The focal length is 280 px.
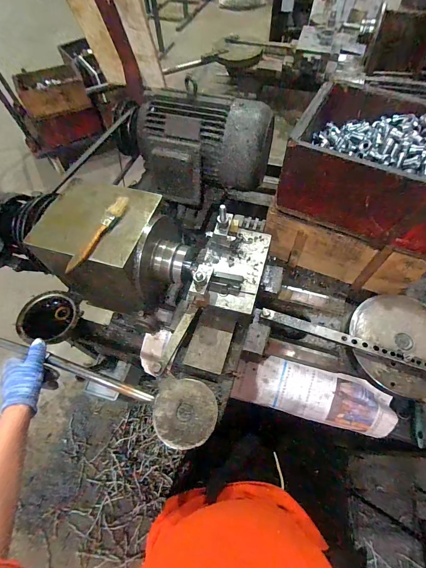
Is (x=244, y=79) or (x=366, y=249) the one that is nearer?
(x=366, y=249)

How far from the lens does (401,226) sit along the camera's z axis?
50.9 centimetres

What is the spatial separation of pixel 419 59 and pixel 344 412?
1.098 m

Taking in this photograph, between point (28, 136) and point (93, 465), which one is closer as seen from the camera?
point (93, 465)

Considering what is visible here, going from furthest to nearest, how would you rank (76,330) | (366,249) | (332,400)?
(76,330) > (366,249) > (332,400)

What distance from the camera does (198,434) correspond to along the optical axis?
1.308ft

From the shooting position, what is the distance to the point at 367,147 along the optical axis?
53.4cm

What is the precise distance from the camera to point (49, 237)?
1.544 ft

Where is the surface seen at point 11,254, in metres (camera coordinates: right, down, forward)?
(-0.374, -0.051, 0.542)

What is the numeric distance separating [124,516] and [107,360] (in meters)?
0.775

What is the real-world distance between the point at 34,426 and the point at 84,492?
1.136ft

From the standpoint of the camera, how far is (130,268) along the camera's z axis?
0.426 meters

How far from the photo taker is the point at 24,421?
0.425 metres

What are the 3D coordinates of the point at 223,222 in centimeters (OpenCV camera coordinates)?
(2.3, -10.8, 51.0)

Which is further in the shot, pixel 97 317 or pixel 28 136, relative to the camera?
pixel 28 136

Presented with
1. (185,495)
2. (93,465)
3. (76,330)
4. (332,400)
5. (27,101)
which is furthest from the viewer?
(27,101)

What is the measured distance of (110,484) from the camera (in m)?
1.091

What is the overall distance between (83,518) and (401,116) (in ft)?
5.207

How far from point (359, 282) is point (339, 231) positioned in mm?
160

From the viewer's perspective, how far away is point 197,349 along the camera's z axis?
1.569 ft

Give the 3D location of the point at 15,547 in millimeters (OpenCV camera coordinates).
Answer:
(-712, 967, 994)

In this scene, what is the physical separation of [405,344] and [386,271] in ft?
0.642

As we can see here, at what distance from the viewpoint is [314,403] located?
54.5 centimetres
